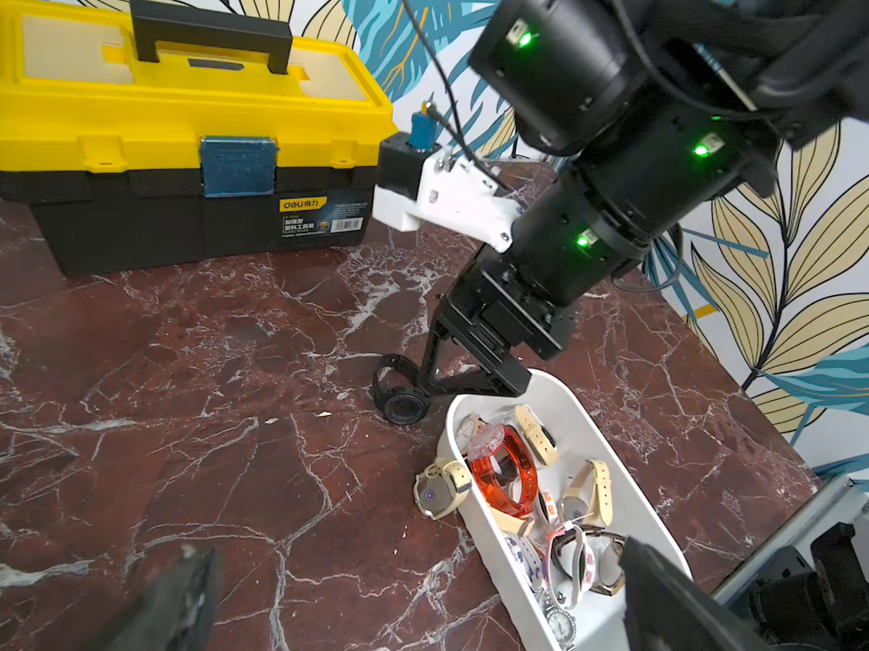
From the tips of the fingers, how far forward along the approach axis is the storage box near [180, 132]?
32.5cm
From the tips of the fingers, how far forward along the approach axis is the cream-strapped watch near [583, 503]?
23.6cm
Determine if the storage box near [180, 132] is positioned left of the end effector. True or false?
true
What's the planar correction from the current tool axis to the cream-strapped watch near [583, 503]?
right: 16.5cm and down: 24.8cm
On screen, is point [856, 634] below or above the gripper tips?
below
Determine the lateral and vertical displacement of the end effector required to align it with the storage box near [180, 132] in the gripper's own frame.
left: 20.2cm and up: 6.6cm
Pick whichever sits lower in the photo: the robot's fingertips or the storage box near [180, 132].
the robot's fingertips
